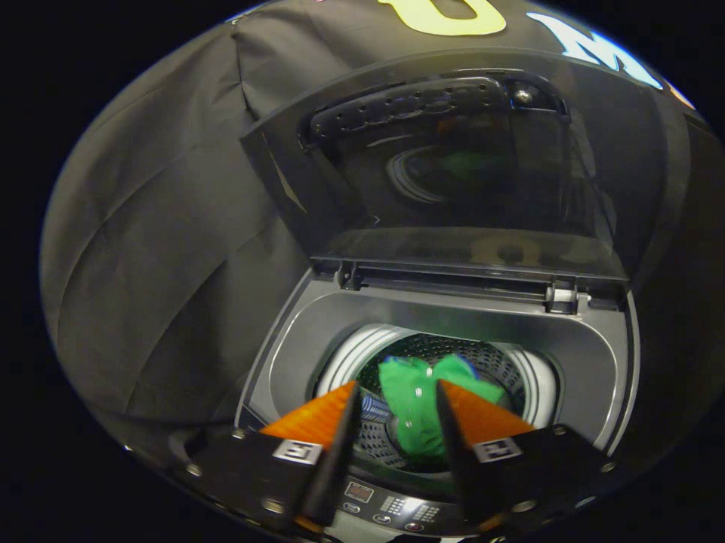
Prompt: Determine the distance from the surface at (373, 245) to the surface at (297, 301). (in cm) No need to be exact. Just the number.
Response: 13

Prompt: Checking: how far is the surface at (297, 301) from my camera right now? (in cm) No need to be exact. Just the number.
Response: 32

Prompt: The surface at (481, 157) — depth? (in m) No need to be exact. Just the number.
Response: 0.15

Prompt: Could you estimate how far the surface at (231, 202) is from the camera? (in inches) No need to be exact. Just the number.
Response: 22

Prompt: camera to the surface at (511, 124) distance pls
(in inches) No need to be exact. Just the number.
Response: 4

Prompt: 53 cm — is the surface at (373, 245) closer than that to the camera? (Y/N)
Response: Y.

